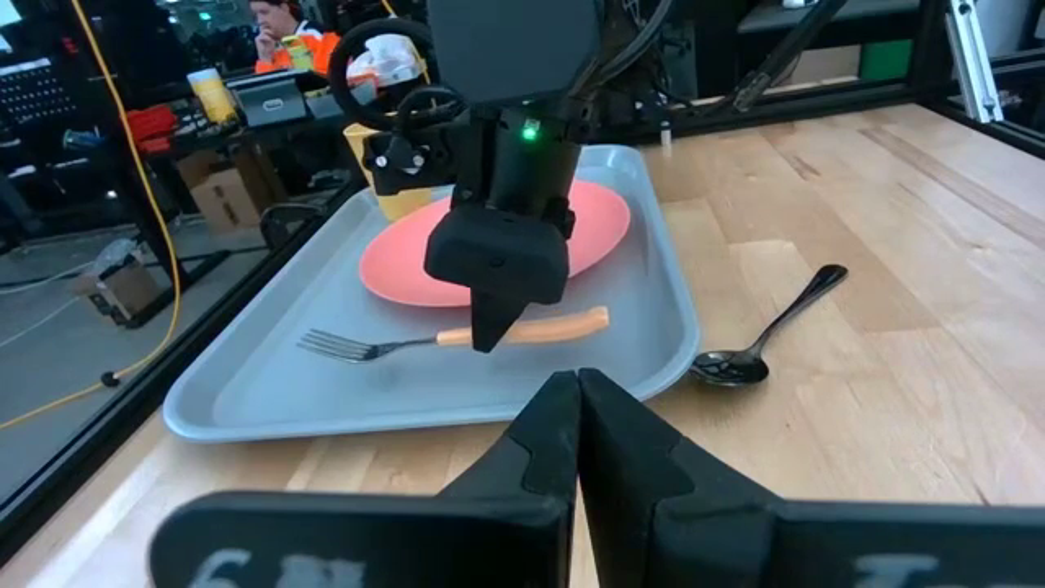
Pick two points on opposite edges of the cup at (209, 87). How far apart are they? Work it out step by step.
Real span ~ 20.1 cm
Edge pixels: (200, 70), (226, 119)
Apparent span = sqrt((226 - 200)**2 + (119 - 70)**2) = 55 px
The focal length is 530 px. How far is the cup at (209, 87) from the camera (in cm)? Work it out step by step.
Depth = focal length * real span / apparent span = 530 * 20.1 / 55 = 193.7 cm
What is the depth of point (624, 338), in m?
0.344
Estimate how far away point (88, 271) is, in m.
2.465
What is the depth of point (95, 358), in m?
2.306
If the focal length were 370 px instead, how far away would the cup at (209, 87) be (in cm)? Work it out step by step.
Depth = focal length * real span / apparent span = 370 * 20.1 / 55 = 135.2 cm
